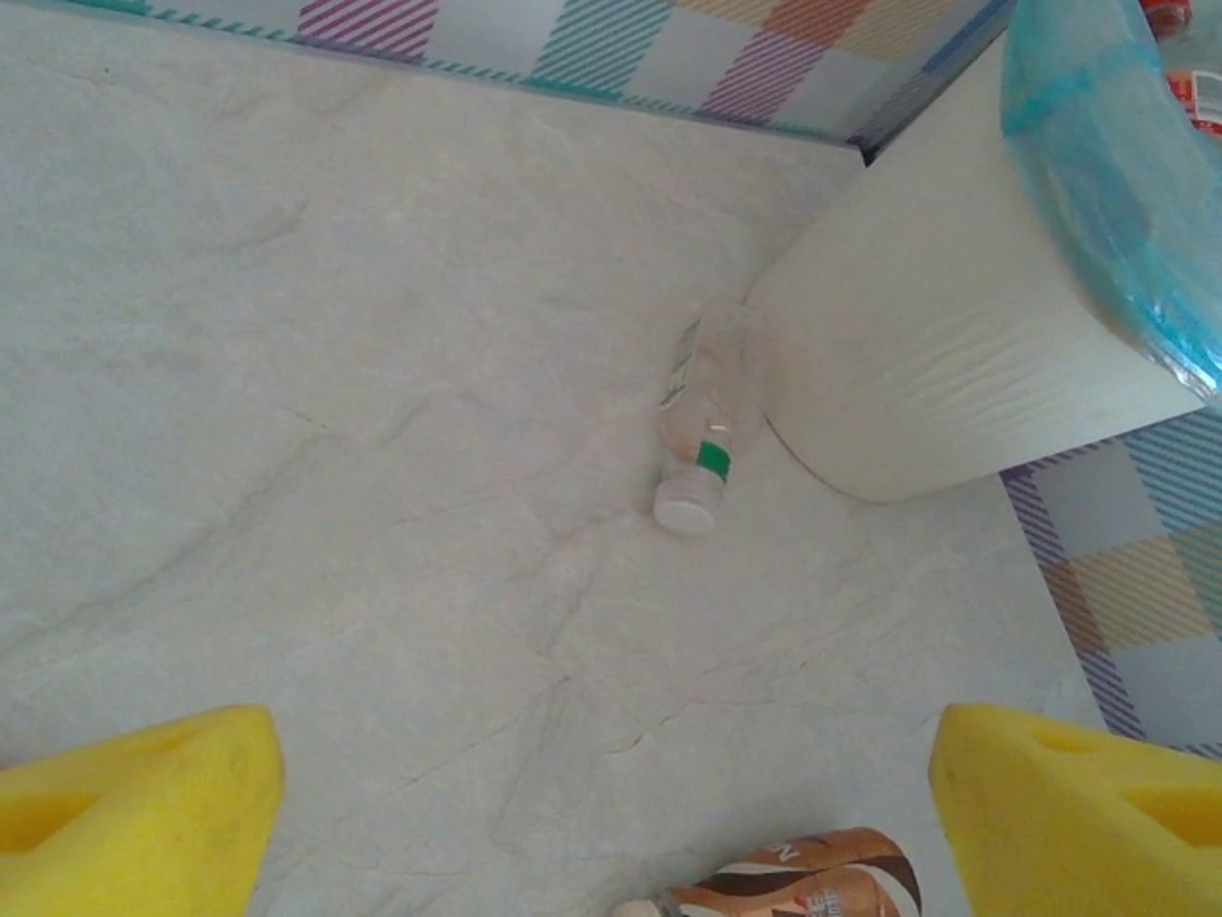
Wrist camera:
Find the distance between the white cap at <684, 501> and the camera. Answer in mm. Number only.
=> 445
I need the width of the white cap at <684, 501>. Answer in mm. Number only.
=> 38
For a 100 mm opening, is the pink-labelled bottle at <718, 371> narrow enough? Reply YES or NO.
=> YES
